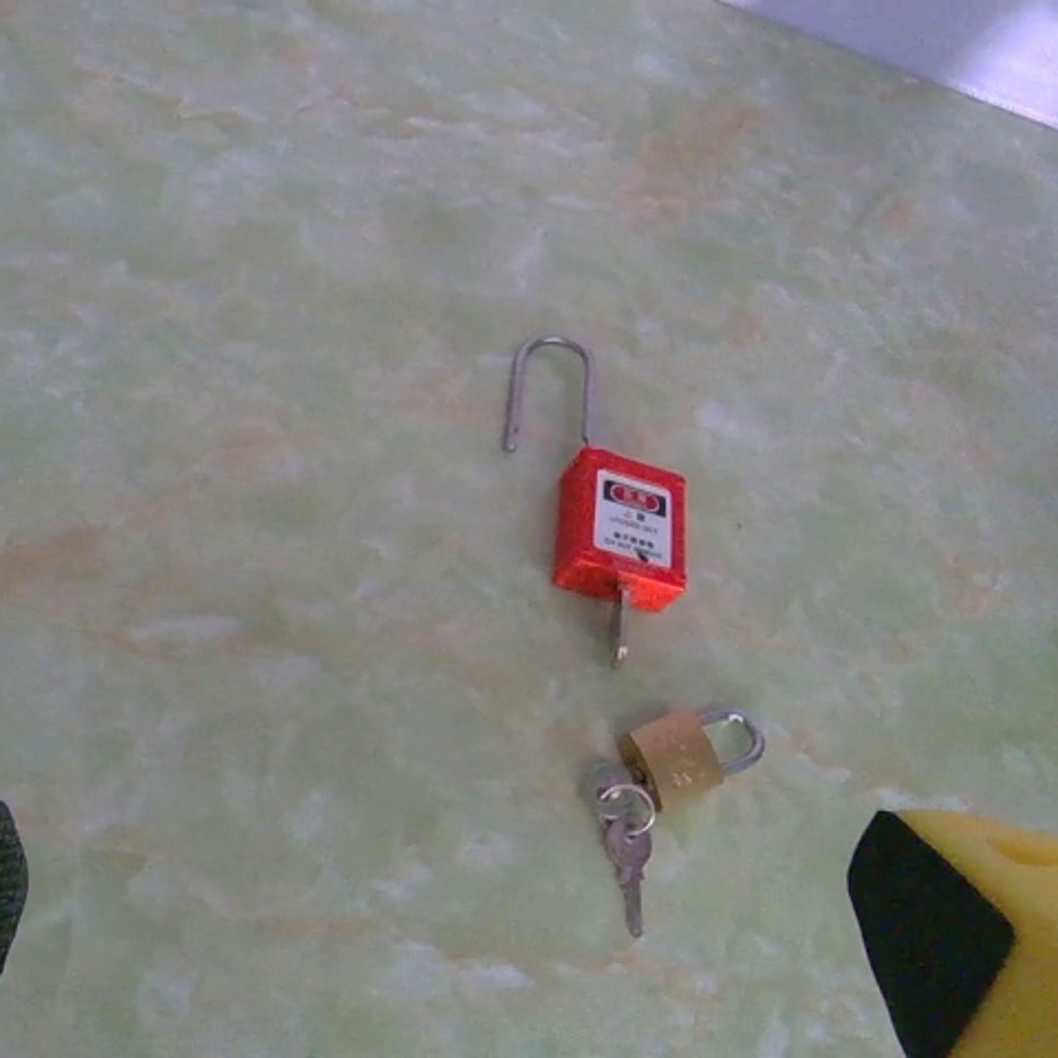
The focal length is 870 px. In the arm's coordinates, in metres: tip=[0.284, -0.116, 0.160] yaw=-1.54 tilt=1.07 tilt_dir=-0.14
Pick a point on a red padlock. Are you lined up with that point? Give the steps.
Red padlock: pixel (620, 525)
Where the gripper would land, going straight down: (264, 927)
Error right in the image: about 0.097 m
Error up in the image: about 0.120 m
Image right, in the arm's axes = (cos(yaw), sin(yaw)) = (cos(-1.54), sin(-1.54)) = (0.031, -1.000)
Image up, in the arm's axes = (-sin(yaw), cos(yaw)) = (1.000, 0.031)
Move = error right * image right + error up * image up = 0.097 * (0.031, -1.000) + 0.120 * (1.000, 0.031) = (0.123, -0.093) m
New position = tip + move = (0.284, -0.116) + (0.123, -0.093) = (0.407, -0.209) m
Distance to move = sqrt(0.123^2 + (-0.093)^2) = 0.154 m
Lined up (within 0.02 m)? 0.154 >= 0.02, so no
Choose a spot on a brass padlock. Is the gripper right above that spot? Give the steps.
Brass padlock: pixel (688, 754)
Where the gripper would land, going straight down: (264, 927)
Error right in the image: about 0.120 m
Error up in the image: about 0.052 m
Image right, in the arm's axes = (cos(yaw), sin(yaw)) = (cos(-1.54), sin(-1.54)) = (0.031, -1.000)
Image up, in the arm's axes = (-sin(yaw), cos(yaw)) = (1.000, 0.031)
Move = error right * image right + error up * image up = 0.120 * (0.031, -1.000) + 0.052 * (1.000, 0.031) = (0.056, -0.118) m
New position = tip + move = (0.284, -0.116) + (0.056, -0.118) = (0.340, -0.234) m
Distance to move = sqrt(0.056^2 + (-0.118)^2) = 0.131 m
Lined up (within 0.02 m)? 0.131 >= 0.02, so no
